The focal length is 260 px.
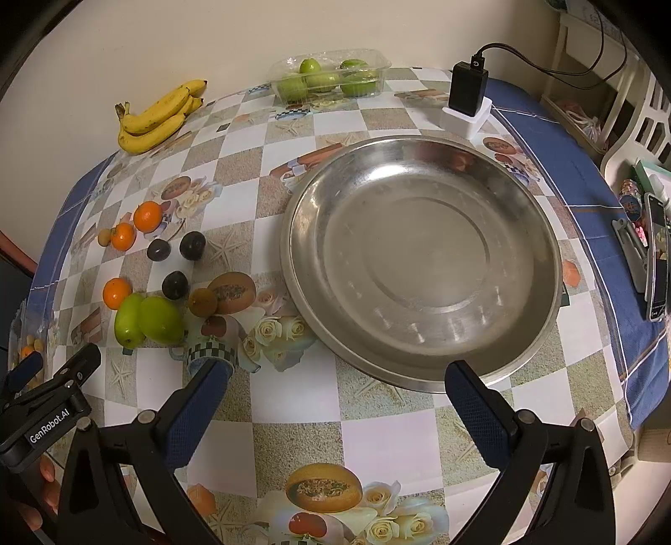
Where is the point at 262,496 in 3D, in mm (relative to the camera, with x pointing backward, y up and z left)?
(-141, -156, 54)

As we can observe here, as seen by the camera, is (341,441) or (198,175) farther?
(198,175)

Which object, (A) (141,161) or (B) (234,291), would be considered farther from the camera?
(A) (141,161)

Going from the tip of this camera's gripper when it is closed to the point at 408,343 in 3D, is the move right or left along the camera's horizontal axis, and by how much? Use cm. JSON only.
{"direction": "right", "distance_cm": 5.3}

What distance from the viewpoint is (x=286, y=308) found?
0.200 meters

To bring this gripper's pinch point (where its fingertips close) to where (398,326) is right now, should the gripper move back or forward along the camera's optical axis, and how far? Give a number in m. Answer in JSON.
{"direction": "forward", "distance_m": 0.055}

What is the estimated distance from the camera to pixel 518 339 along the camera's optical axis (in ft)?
0.494

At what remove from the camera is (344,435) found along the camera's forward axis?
0.158 metres

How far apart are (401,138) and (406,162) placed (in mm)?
27

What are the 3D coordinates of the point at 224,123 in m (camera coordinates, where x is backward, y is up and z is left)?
(-0.333, 0.273, 0.182)

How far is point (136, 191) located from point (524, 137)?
615 mm

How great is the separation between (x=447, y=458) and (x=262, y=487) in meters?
0.136

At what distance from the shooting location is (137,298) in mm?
198

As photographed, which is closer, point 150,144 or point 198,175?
point 198,175

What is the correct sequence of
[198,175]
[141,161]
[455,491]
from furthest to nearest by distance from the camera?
[141,161], [198,175], [455,491]

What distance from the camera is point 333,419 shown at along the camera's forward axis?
0.536 ft

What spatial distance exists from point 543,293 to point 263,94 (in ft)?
1.708

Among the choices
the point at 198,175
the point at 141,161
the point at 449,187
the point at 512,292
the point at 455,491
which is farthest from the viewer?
the point at 141,161

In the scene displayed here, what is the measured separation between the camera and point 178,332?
0.611 feet

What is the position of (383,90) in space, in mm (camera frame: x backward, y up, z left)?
(-320, 320, -80)

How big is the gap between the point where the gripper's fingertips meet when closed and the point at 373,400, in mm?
61

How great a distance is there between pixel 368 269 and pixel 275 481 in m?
0.181

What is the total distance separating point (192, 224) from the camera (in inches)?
9.90

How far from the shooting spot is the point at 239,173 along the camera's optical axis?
27.2 cm

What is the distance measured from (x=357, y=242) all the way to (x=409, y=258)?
0.046 meters

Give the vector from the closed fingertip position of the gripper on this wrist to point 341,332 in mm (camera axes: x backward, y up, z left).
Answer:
(-37, 8, -4)

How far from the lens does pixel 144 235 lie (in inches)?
10.26
